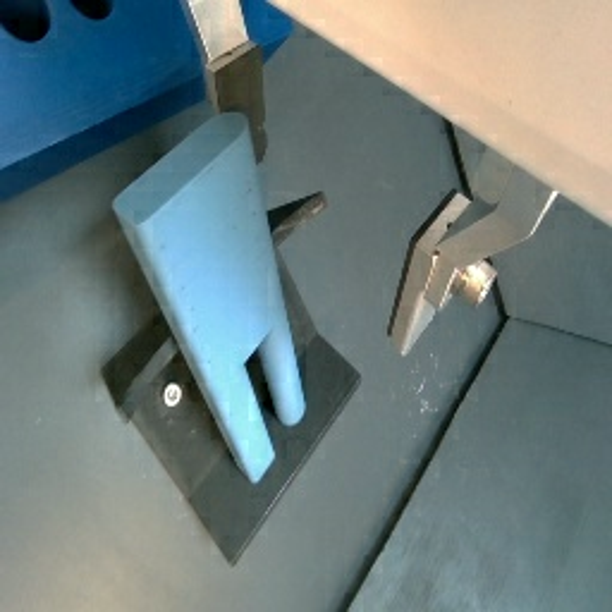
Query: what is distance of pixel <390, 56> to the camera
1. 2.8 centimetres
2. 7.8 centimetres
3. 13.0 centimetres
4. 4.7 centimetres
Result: 2. 7.8 centimetres
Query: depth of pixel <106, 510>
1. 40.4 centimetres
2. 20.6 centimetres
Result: 2. 20.6 centimetres
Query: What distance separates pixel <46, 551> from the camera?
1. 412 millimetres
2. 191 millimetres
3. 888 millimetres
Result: 2. 191 millimetres
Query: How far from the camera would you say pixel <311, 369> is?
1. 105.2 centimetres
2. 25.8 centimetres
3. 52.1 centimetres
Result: 2. 25.8 centimetres
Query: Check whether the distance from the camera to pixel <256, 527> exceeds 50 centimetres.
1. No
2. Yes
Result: 1. No
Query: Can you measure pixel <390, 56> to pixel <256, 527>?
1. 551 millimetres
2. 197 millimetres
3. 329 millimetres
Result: 2. 197 millimetres
